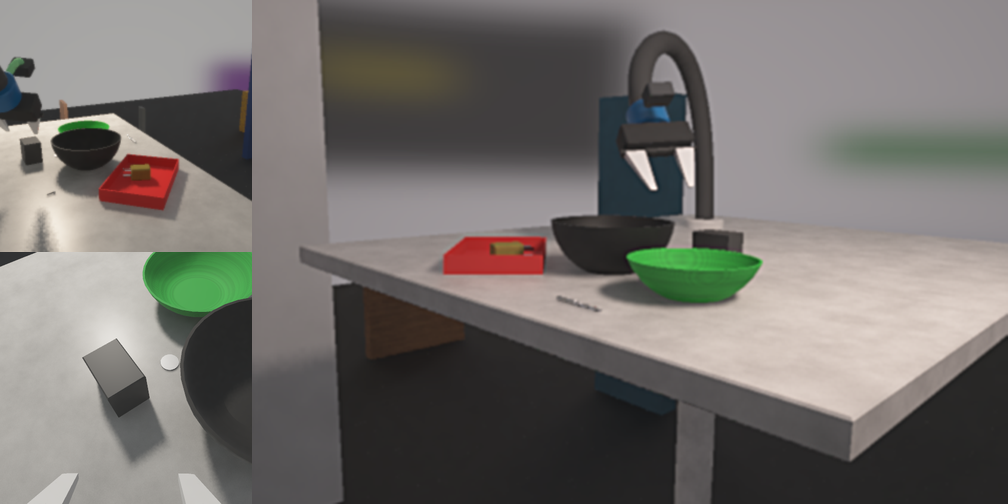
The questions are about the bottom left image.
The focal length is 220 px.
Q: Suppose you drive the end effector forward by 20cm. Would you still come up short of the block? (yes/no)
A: No
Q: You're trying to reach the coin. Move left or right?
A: Right
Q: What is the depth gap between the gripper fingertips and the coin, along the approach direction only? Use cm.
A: 17.1cm
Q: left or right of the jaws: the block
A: Left
